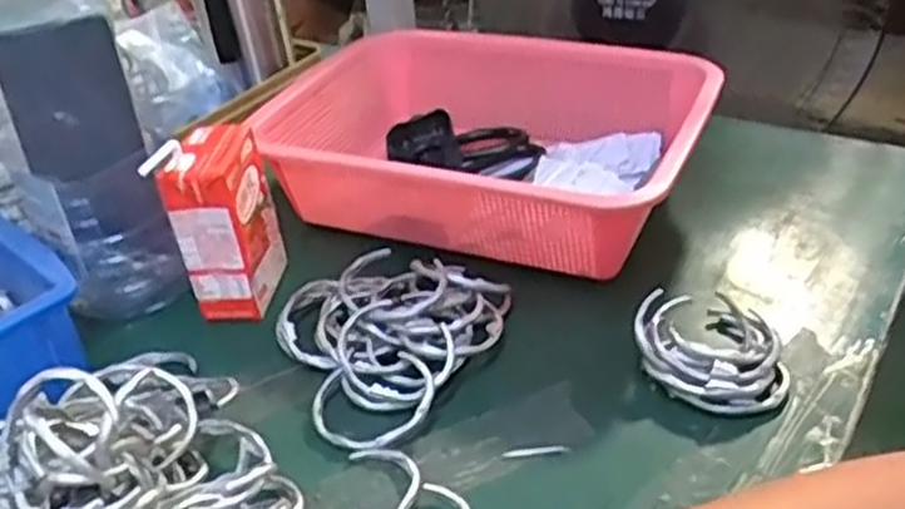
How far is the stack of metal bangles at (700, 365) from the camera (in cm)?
48.6
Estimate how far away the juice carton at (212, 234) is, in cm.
55.5
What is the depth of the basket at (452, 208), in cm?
64.5
